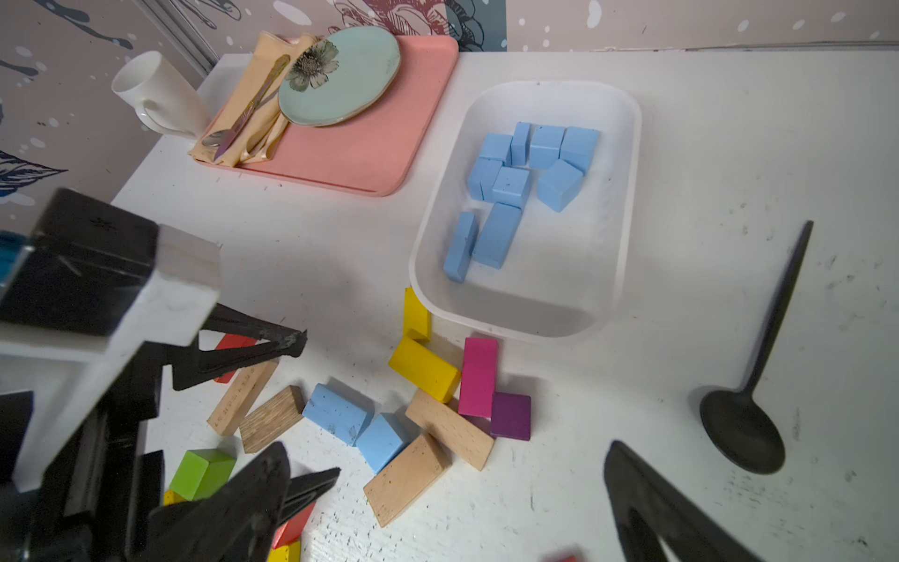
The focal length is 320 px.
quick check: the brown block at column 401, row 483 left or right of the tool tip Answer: With the gripper as reference, the brown block at column 401, row 483 sits to the left.
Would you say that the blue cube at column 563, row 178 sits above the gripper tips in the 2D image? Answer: Yes.
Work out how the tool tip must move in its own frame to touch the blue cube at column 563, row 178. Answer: For the jaws to reach the blue cube at column 563, row 178, they need to travel 11.0 cm to the right, 3.1 cm up and 25.1 cm forward.
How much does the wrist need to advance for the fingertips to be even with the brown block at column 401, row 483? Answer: The approach-axis offset between the TCP and the brown block at column 401, row 483 is 8.5 cm.
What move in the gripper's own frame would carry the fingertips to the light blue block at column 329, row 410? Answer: Using the gripper's own axes, the move from the fingertips to the light blue block at column 329, row 410 is 10.8 cm to the left, 14.1 cm down and 14.2 cm forward.
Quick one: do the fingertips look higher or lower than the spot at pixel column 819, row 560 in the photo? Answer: The fingertips are higher in the photo.
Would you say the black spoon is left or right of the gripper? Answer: Aligning the TCP with the black spoon requires a shift to the right.
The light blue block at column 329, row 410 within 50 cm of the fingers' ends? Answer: Yes
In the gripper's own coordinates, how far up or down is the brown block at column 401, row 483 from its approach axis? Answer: The TCP, moving up or down in gripper coordinates to center on the brown block at column 401, row 483, needs to go 14.7 cm down.
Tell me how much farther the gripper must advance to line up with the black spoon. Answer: The forward offset of the black spoon from the gripper's fingertips along the approach axis is 8.8 cm.
